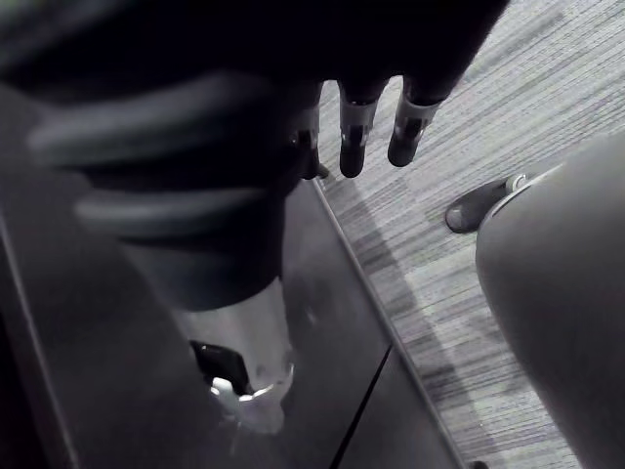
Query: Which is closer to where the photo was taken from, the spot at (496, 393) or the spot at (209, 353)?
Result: the spot at (209, 353)
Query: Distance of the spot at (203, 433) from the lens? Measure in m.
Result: 0.11m
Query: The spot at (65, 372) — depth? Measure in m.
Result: 0.08m
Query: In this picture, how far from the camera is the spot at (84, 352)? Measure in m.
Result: 0.09m
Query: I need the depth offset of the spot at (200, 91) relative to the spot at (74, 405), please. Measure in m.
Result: -0.04m
